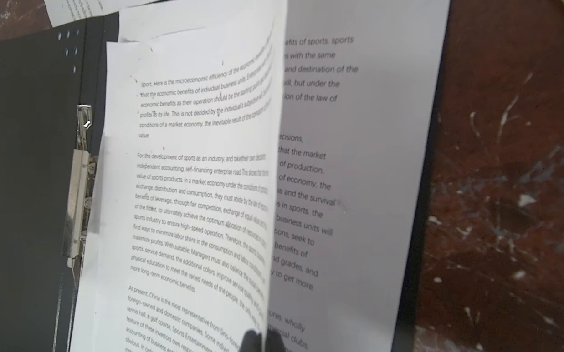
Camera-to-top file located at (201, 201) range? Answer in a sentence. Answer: The distance from the camera to the top file located at (201, 201) is 178 millimeters.
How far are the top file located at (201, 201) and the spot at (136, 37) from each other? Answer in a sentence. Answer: Taking depth into account, the top file located at (201, 201) and the spot at (136, 37) are 124 millimeters apart.
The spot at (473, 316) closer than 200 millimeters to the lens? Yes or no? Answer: Yes.
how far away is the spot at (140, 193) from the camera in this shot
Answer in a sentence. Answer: The range from the camera to the spot at (140, 193) is 200 millimeters.
